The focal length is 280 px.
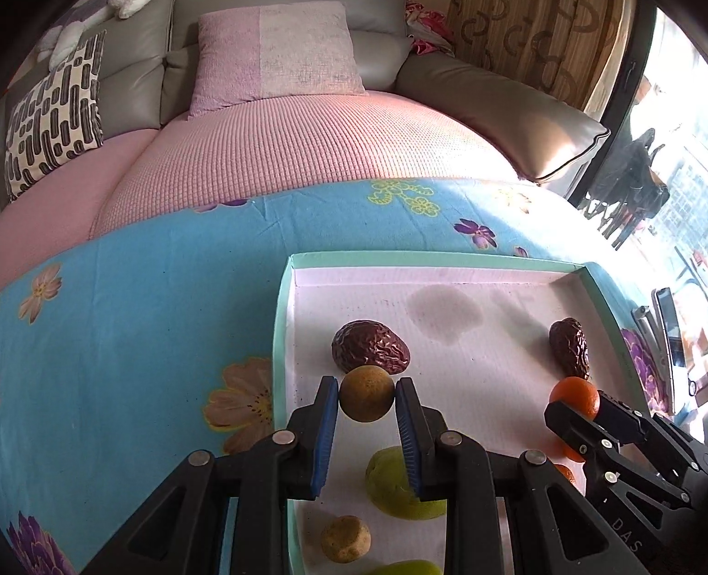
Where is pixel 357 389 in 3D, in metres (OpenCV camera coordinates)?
(0.001, 0.044, 0.115)

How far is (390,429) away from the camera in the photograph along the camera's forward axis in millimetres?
145

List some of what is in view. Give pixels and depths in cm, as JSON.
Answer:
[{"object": "dried date", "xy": [370, 346], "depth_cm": 14.4}, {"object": "floral tabletop", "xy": [143, 317], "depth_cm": 17.1}, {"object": "round brown fruit", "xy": [367, 399], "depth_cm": 11.3}]

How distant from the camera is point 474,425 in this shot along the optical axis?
0.149 metres

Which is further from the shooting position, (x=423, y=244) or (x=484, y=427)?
(x=423, y=244)

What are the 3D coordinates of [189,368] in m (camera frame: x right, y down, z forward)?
(-0.108, 0.051, 0.156)

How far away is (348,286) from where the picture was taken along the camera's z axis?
20.6 centimetres

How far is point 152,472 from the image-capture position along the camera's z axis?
109 millimetres

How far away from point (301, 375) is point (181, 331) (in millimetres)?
94

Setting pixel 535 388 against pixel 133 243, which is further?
pixel 133 243

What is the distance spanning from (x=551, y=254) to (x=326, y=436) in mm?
322

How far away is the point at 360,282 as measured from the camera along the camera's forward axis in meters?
0.206

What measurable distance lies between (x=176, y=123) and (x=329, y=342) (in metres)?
0.648

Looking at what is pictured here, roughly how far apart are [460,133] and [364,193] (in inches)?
12.85

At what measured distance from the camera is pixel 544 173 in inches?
16.93

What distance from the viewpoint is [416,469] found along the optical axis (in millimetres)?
65

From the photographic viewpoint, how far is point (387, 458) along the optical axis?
0.362 feet

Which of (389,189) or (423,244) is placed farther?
(389,189)
